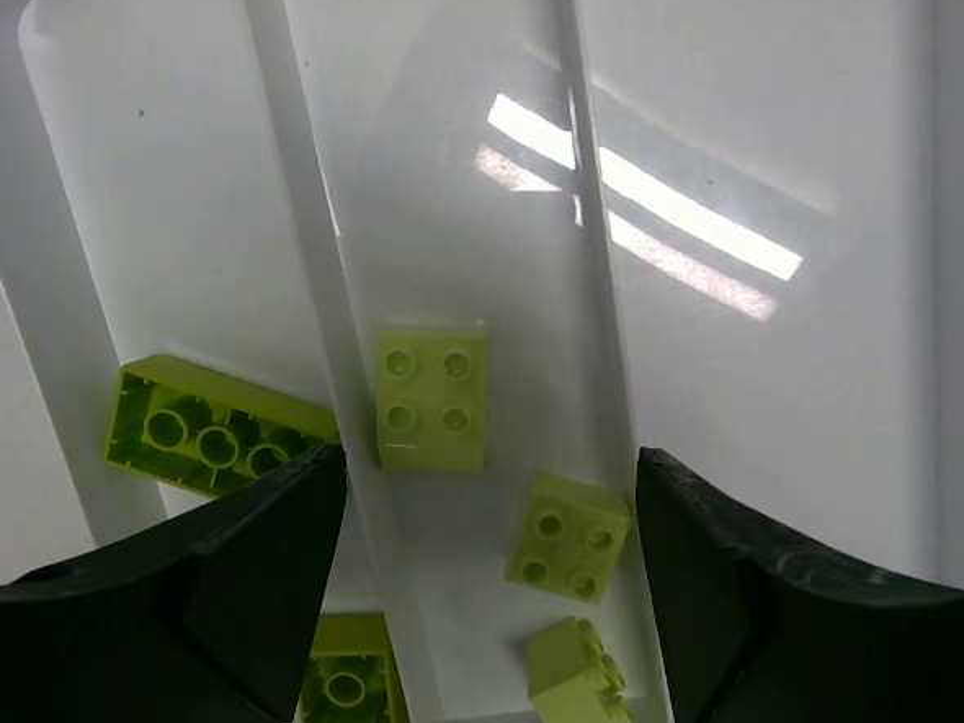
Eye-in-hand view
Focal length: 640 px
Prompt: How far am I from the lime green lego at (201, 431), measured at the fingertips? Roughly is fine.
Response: 95 mm

